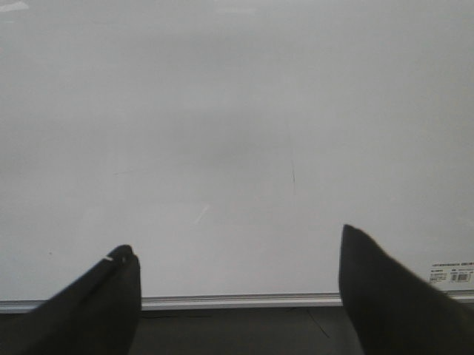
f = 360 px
**For alignment with the small printed label, how should the TCP move across and up or down in its own frame?
A. right 23.4 centimeters; down 17.8 centimeters B. left 23.4 centimeters; up 17.8 centimeters C. left 23.4 centimeters; down 17.8 centimeters D. right 23.4 centimeters; up 17.8 centimeters**
A

**For alignment with the board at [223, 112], how should the TCP move across and up or down in its own frame, in centimeters?**
Left 1.6 centimeters; up 0.1 centimeters.

**In the approach direction, what's the distance between the fingertips and the board?
A. 24.0 centimeters B. 41.6 centimeters C. 13.8 centimeters**
A

**How far does the camera sit from the small printed label?
A. 65.3 centimeters B. 40.6 centimeters**
B

